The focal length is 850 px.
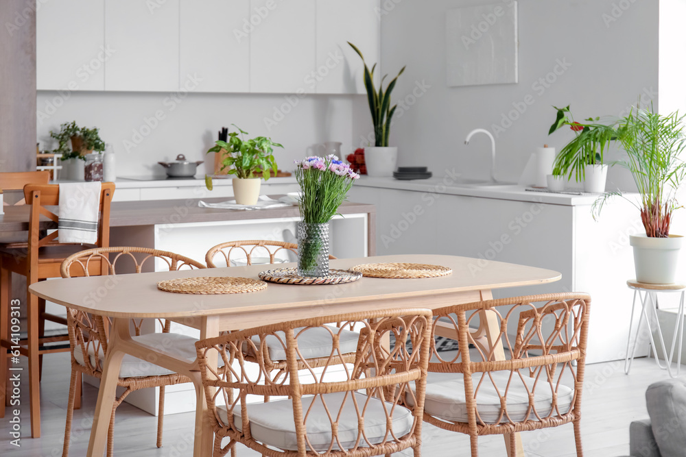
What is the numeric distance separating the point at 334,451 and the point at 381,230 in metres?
3.92

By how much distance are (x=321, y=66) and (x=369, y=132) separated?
71 centimetres

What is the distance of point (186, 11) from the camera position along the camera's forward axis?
584 cm

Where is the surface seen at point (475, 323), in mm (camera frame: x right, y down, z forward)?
(811, 583, 5176)

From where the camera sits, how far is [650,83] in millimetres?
4559

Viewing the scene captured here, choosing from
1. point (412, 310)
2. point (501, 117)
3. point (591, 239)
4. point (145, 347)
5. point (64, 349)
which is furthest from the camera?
point (501, 117)

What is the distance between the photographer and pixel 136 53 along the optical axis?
5.70 metres

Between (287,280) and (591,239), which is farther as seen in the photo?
(591,239)

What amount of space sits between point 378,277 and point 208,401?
2.55 feet

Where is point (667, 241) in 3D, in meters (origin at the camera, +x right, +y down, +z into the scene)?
(1.58, 0.06, 4.14)

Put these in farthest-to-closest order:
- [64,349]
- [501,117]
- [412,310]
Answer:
[501,117] > [64,349] > [412,310]

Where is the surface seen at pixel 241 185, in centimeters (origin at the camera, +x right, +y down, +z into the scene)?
(-47, -20, 391)

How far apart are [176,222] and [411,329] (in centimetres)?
177

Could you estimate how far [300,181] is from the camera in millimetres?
2574

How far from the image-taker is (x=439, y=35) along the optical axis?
240 inches

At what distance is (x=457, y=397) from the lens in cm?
230

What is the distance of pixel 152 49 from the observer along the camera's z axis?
5754mm

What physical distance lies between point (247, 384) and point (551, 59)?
3840 millimetres

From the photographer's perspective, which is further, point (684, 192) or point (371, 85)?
point (371, 85)

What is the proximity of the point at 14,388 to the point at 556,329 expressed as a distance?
101 inches

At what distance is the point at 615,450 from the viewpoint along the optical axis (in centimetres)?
324

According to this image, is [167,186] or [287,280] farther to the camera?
[167,186]

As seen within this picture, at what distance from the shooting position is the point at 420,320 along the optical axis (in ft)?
6.90
